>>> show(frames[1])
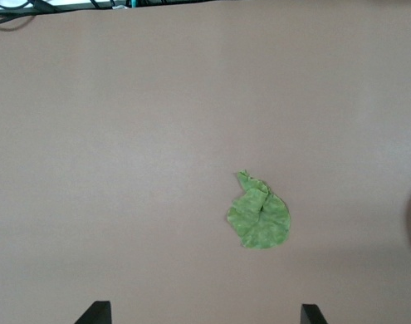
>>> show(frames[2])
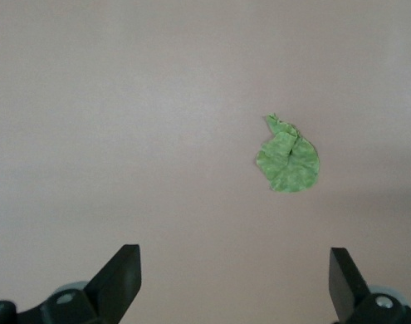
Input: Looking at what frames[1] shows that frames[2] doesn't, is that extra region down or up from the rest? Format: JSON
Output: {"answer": "up"}
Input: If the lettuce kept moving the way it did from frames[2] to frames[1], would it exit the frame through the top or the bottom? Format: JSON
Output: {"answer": "the bottom"}
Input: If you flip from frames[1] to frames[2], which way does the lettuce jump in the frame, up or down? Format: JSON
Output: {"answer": "up"}
